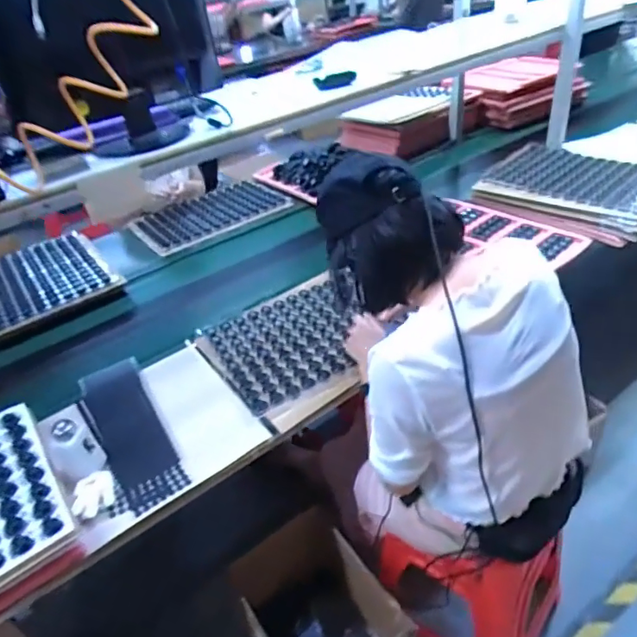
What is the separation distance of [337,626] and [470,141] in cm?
177.7

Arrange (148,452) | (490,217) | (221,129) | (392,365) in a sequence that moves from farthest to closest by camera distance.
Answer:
(490,217)
(148,452)
(221,129)
(392,365)

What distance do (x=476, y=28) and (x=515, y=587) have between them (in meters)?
1.548

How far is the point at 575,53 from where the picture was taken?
1.507 metres

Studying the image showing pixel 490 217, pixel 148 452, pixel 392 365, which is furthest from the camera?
pixel 490 217

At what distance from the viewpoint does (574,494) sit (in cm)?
101.2

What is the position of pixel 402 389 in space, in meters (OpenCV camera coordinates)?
(0.126, 0.106, 0.767)

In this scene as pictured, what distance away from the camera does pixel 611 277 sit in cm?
213.4

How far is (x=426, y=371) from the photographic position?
0.750 meters

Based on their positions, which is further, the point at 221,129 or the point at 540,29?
the point at 540,29

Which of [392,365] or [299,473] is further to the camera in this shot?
[299,473]

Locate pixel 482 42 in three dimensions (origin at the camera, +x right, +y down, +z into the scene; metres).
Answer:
(0.510, -0.856, 1.594)

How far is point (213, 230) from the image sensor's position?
1641 mm

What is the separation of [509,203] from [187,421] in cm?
109.0

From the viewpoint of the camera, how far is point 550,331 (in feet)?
2.643

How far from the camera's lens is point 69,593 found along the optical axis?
1183mm

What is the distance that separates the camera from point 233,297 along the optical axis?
5.130 ft

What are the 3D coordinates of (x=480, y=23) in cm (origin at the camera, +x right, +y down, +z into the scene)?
(50.3, -91.7, 159.7)

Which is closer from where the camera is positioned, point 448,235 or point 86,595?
point 448,235

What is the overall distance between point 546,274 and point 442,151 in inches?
49.95

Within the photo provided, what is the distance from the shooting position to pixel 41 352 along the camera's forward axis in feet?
4.546

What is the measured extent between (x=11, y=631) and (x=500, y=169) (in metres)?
1.710

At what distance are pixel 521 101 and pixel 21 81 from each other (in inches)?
72.31
